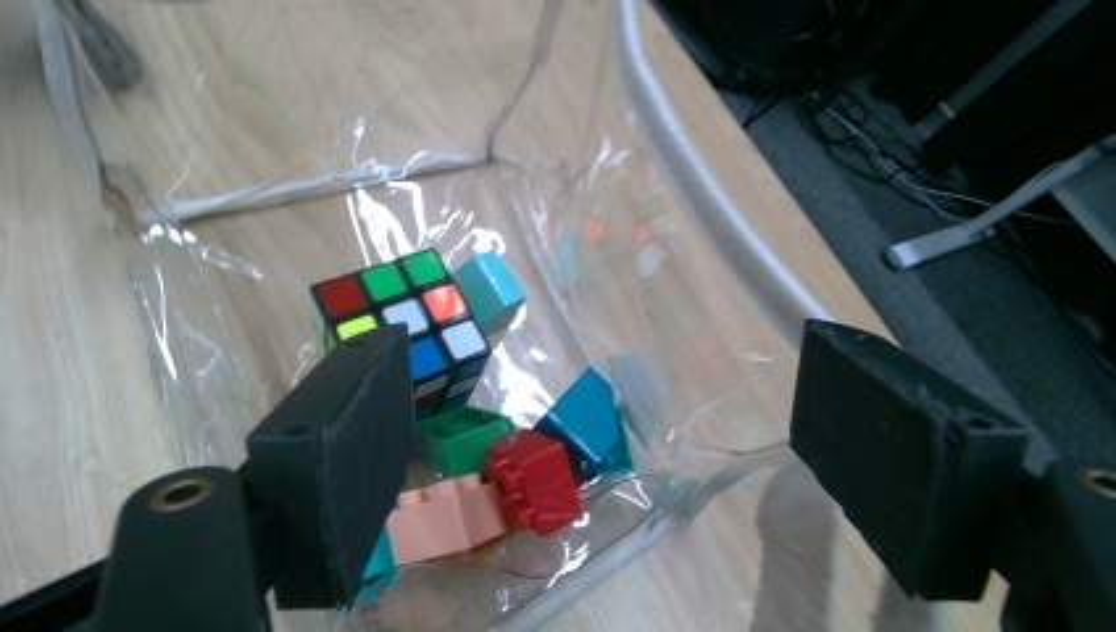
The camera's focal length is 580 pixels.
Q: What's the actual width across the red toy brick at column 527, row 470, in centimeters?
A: About 3.0 centimeters
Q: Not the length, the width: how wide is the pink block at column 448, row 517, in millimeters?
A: About 23 millimeters
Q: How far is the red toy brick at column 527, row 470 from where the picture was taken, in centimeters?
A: About 21.5 centimeters
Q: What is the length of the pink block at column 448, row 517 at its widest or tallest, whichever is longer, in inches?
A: About 1.5 inches
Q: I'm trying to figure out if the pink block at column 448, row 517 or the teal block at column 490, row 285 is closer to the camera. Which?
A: The pink block
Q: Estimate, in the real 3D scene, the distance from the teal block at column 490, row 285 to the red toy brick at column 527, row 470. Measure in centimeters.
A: About 10.2 centimeters
